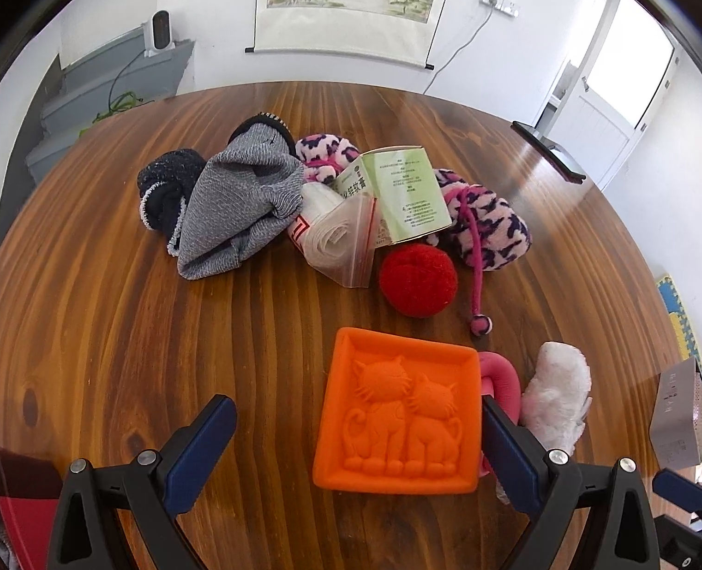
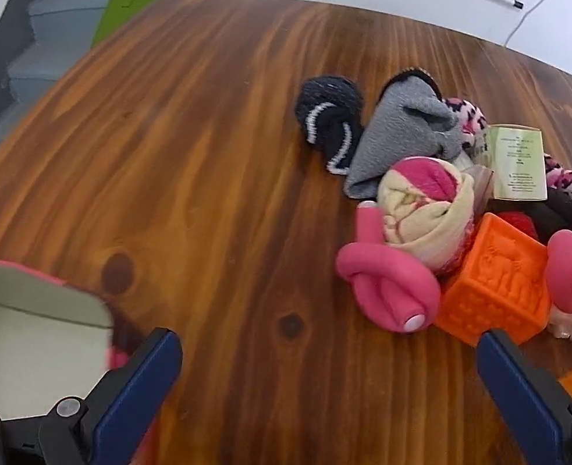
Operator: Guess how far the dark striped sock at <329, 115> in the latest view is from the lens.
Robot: 248 mm
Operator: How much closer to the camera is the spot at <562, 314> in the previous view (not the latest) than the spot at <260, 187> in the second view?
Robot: 68 mm
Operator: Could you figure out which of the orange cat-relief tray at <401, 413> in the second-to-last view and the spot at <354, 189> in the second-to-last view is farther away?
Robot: the spot at <354, 189> in the second-to-last view
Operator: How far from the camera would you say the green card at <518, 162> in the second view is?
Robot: 200 mm
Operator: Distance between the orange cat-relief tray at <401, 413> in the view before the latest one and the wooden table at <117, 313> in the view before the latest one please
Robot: 173 mm
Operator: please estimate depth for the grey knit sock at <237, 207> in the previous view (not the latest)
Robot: 128 mm
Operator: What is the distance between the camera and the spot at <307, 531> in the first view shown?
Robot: 91 mm
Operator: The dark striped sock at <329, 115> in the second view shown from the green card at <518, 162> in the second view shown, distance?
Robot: 138 mm
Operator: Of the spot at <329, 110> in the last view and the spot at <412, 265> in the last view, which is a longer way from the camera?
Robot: the spot at <329, 110> in the last view
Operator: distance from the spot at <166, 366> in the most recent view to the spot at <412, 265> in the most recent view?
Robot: 122 mm
